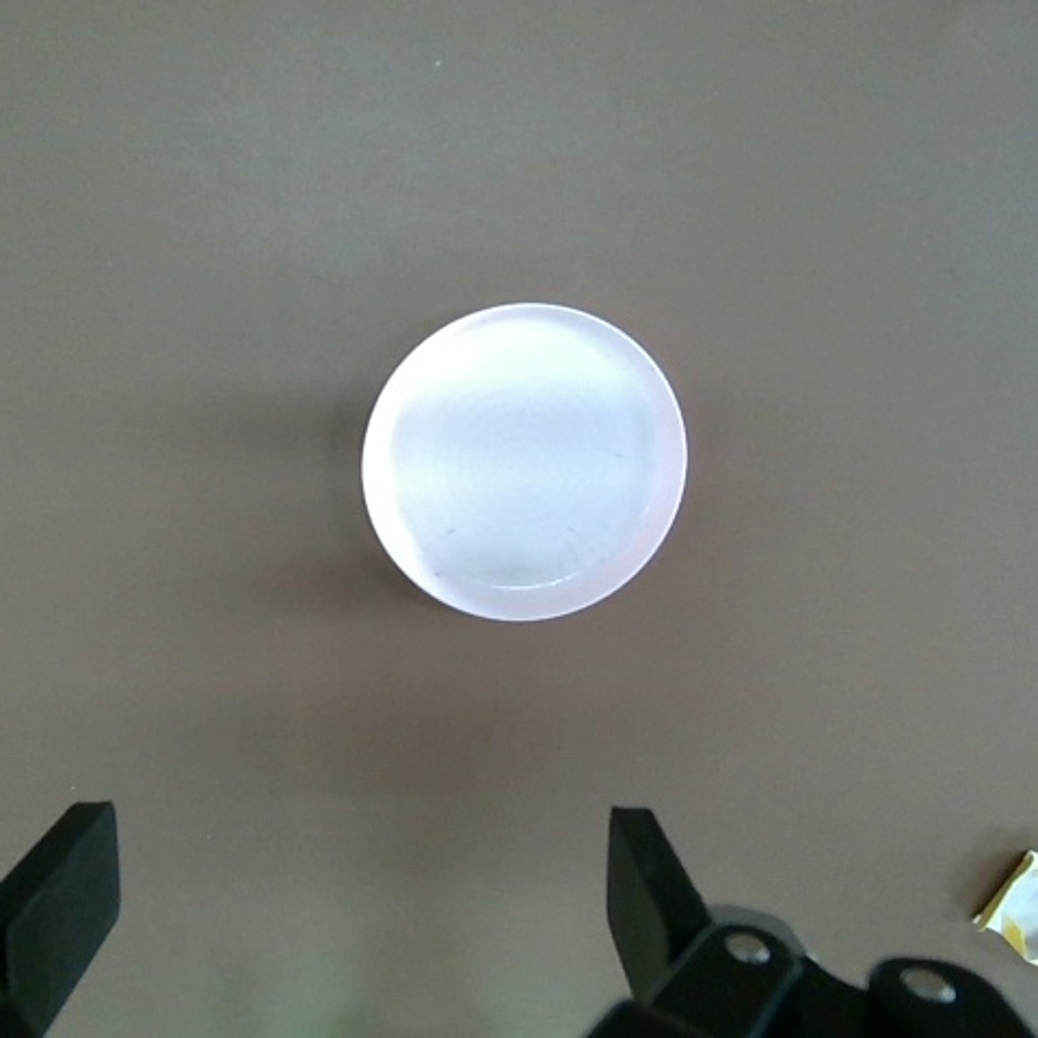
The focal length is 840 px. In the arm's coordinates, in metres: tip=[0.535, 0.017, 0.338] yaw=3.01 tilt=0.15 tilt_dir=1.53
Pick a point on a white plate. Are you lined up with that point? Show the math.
White plate: pixel (524, 442)
Going straight down, the gripper lands at: (394, 476)
Gap right in the picture: about 0.075 m
Gap up in the picture: about 0.019 m
Picture right, in the arm's axes = (cos(yaw), sin(yaw)) = (cos(3.01), sin(3.01)) = (-0.991, 0.131)
Picture up, in the arm's axes = (-sin(yaw), cos(yaw)) = (-0.131, -0.991)
Move = gap right * picture right + gap up * picture up = 0.075 * (-0.991, 0.131) + 0.019 * (-0.131, -0.991) = (-0.077, -0.009) m
Goal = tip + move = (0.535, 0.017) + (-0.077, -0.009) = (0.458, 0.008) m
Length of the move = sqrt((-0.077)^2 + (-0.009)^2) = 0.078 m
Lined up (within 0.02 m)? 0.078 >= 0.02, so no
